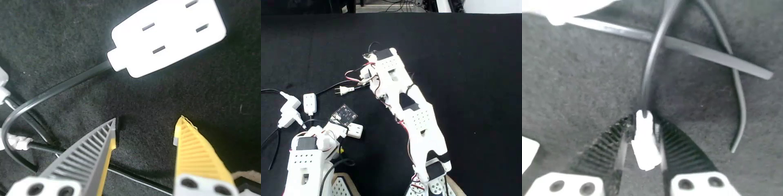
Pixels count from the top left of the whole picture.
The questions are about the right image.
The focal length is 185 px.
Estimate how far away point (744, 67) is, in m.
0.09
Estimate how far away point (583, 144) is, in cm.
14.8
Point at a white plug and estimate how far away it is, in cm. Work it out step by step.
Pixel: (644, 142)
Opposite edges: (631, 142), (655, 138)
Size in the image = √((655 − 631)² + (142 − 138)²) = 24 px
Actual size ≈ 1.6 cm
Distance = focal length × actual size / size in the image = 185 × 1.6 / 24 = 12.3 cm
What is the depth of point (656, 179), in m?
0.18
